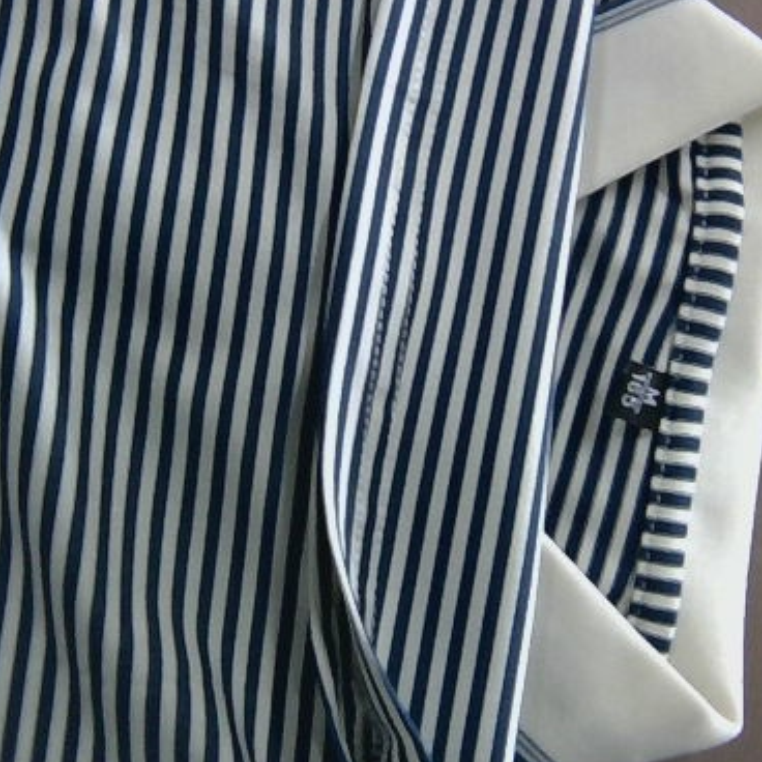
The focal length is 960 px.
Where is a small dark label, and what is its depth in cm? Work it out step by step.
Position in the image: (638, 392)
Endpoints: (629, 423), (645, 368)
Size in pixels = sqrt((645 - 629)^2 + (423 - 368)^2) = 57 px
Physical size: about 1.4 cm
Distance from the camera = focal length * physical size / size in pixels = 960 * 1.4 / 57 = 23.6 cm
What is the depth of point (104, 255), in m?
0.209
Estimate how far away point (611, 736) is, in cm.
21.2
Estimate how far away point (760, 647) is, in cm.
23.6
